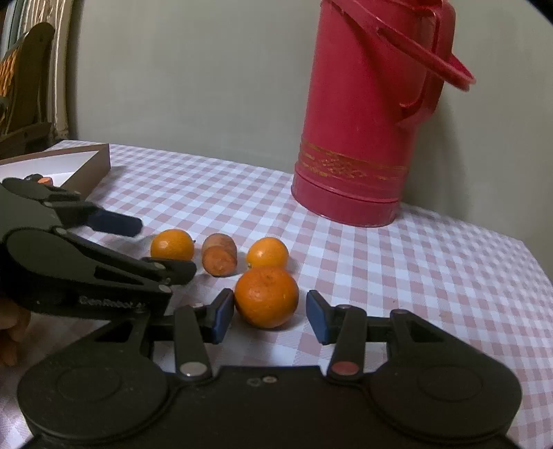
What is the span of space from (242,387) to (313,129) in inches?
11.36

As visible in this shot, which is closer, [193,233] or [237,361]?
[237,361]

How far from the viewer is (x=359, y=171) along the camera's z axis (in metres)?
0.26

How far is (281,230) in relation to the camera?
269mm

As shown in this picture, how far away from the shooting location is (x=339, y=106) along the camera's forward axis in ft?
0.80

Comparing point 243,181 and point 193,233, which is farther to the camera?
point 243,181

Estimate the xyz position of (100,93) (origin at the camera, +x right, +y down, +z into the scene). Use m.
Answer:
(-0.438, -0.363, 0.486)

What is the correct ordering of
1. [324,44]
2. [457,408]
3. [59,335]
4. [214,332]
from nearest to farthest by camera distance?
1. [457,408]
2. [214,332]
3. [59,335]
4. [324,44]

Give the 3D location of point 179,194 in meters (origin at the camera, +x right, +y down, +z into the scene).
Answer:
(-0.115, -0.051, 0.313)

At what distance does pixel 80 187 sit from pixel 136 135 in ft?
1.04

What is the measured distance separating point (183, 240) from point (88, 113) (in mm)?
651

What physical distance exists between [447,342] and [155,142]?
1.946 feet

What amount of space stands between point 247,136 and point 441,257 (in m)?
0.37

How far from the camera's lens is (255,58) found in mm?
364

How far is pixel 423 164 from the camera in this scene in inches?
14.24

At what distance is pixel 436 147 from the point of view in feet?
1.11

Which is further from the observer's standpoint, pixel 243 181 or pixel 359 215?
pixel 243 181

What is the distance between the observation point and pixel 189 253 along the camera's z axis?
0.640 ft

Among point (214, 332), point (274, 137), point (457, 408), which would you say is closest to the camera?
point (457, 408)

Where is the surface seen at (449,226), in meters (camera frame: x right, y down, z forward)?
(0.280, -0.012, 0.331)

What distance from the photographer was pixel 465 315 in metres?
0.18

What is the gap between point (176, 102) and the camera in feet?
1.46

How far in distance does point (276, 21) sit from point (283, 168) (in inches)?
10.58
